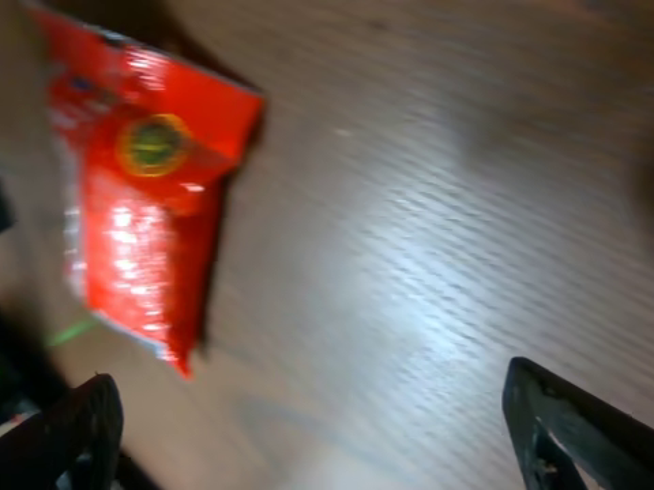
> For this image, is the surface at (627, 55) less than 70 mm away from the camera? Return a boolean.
False
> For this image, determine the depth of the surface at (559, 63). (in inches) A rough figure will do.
Around 5 in
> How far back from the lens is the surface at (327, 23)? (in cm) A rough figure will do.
Around 15 cm
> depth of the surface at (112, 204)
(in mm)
Around 198 mm
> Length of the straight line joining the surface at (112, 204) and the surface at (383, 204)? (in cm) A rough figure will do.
Around 13 cm
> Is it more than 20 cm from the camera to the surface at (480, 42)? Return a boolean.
False
